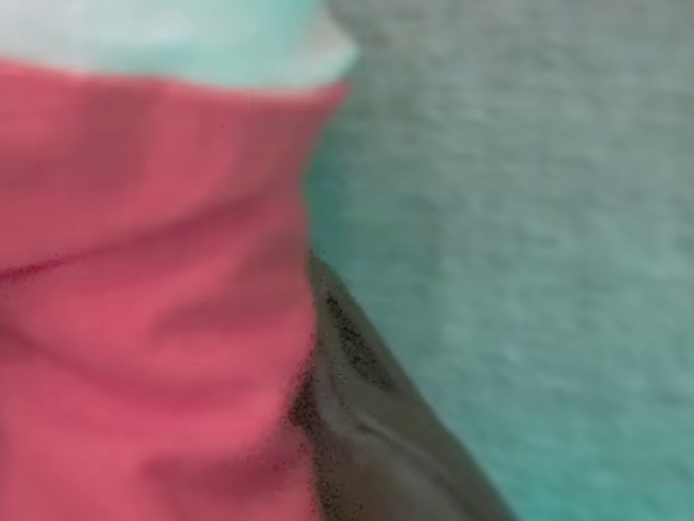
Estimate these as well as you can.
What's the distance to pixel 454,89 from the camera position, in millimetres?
96
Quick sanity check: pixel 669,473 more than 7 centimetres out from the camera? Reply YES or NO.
YES
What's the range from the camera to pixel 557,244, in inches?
3.7
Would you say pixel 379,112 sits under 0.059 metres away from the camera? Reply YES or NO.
NO
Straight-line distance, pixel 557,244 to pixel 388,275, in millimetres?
16
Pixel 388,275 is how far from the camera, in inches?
3.7
